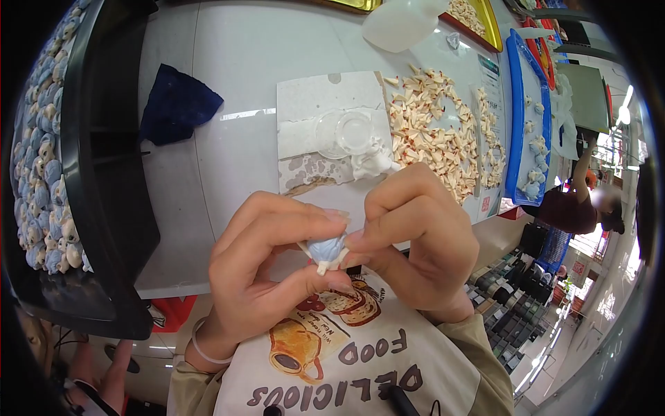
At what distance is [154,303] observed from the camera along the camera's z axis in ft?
1.452

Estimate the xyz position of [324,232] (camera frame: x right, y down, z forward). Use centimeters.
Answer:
(-0.2, 1.1, 10.9)

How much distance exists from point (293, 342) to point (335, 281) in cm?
12.6

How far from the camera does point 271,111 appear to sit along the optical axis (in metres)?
0.137

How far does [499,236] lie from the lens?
1881 millimetres

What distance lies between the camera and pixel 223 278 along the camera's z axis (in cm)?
9.8

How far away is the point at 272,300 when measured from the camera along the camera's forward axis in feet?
0.394

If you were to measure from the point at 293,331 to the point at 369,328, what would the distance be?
0.083 metres

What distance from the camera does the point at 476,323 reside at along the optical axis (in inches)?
8.09

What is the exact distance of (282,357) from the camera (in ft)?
0.582

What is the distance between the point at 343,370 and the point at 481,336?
7.33 inches

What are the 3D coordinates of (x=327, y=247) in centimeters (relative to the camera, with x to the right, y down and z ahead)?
(0.0, 2.0, 11.6)

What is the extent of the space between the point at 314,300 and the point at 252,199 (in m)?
0.176

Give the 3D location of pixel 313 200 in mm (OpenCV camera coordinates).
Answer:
(-12, -8, 170)

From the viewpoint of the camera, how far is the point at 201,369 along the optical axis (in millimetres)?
196

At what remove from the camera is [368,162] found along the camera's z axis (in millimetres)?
165

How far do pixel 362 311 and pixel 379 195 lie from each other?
172 millimetres

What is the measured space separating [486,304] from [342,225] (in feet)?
6.343
